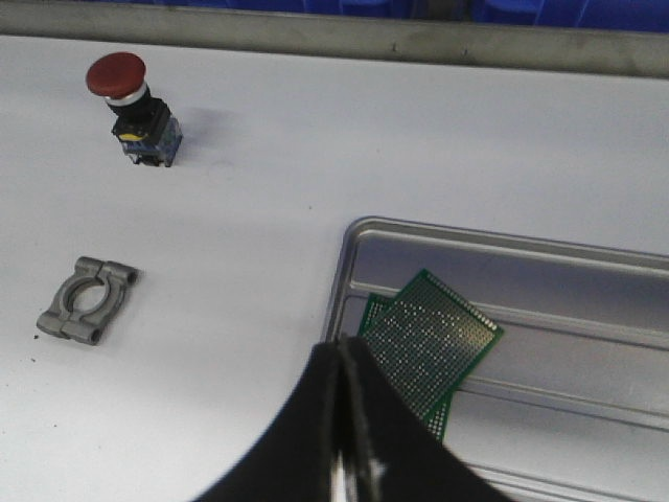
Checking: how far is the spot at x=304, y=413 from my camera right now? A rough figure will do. ~8 centimeters
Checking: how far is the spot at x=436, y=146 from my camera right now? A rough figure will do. ~38 centimeters
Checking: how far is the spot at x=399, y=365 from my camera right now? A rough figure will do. ~29 centimeters
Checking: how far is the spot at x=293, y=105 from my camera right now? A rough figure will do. ~41 centimeters
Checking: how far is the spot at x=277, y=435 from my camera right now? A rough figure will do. ~8 centimeters
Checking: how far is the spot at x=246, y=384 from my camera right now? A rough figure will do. ~30 centimeters
